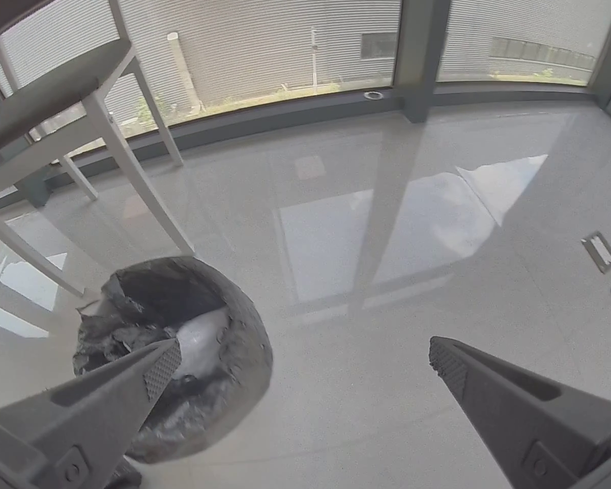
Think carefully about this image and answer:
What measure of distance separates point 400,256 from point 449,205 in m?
0.22

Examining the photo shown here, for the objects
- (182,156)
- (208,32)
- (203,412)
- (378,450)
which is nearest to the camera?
(203,412)

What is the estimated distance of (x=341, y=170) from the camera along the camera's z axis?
730 mm

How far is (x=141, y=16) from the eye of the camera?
49.9 centimetres

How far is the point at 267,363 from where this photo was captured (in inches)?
11.84

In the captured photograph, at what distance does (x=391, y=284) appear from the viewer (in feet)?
1.78

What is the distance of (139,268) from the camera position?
0.32 meters

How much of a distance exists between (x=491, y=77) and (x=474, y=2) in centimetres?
37.5

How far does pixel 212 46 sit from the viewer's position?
0.64m

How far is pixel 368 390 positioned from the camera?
440 millimetres

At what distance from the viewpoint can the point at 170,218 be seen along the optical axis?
49.7cm

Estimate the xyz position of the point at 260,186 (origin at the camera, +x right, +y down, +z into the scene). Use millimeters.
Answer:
(-126, -161, 716)

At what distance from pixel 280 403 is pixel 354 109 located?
88.3 centimetres

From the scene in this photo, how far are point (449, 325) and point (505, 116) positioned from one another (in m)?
0.94

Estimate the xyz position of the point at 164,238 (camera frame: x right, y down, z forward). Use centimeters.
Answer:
(-37.2, -1.0, 64.4)

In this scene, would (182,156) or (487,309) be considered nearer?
(487,309)

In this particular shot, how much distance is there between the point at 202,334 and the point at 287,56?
2.702ft

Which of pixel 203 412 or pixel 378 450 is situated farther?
pixel 378 450

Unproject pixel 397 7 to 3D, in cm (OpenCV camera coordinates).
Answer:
(30.6, -75.7, 62.1)

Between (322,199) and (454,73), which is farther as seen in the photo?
(454,73)

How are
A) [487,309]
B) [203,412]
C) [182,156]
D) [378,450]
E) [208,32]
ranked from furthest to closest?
[182,156] > [208,32] > [487,309] > [378,450] > [203,412]

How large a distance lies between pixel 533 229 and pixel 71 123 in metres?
1.00

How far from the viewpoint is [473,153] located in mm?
736
